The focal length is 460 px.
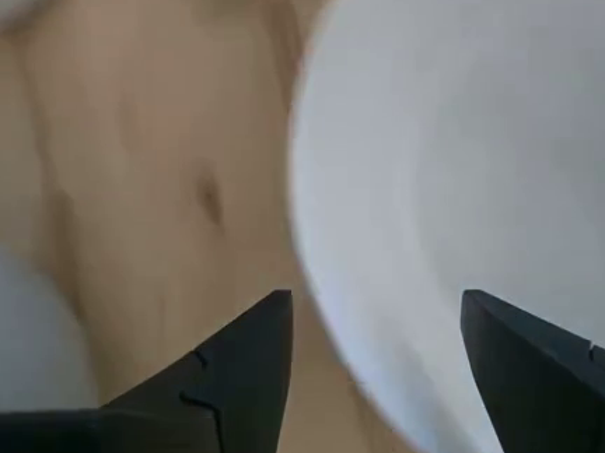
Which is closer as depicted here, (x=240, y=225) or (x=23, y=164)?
(x=240, y=225)

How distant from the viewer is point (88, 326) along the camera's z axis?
0.184 m

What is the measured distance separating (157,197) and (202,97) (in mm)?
42

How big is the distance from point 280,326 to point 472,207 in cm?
8.6

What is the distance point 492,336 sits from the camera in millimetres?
87

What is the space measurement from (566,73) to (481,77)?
0.087 ft

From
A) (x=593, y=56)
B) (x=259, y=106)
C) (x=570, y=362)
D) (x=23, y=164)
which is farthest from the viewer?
(x=23, y=164)

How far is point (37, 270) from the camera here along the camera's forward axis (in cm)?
19.2

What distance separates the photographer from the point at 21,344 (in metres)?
0.146

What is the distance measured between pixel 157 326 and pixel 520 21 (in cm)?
16.6

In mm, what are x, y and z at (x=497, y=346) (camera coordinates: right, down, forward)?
(38, 23, 85)

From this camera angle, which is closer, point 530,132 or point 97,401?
point 530,132

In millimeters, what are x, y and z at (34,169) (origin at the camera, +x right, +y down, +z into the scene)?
(-110, -23, 198)

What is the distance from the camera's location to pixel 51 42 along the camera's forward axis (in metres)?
0.201

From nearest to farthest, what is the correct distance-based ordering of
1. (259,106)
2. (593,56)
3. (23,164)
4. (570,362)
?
1. (570,362)
2. (593,56)
3. (259,106)
4. (23,164)

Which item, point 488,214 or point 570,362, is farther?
point 488,214

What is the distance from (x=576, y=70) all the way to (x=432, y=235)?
0.070 meters

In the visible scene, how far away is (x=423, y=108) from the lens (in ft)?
0.476

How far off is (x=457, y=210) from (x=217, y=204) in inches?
3.37

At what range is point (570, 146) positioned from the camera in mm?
137

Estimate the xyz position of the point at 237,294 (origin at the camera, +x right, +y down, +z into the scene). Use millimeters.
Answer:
(-23, 24, 167)

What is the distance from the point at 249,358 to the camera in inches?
2.83

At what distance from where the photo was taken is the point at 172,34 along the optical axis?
0.184 meters
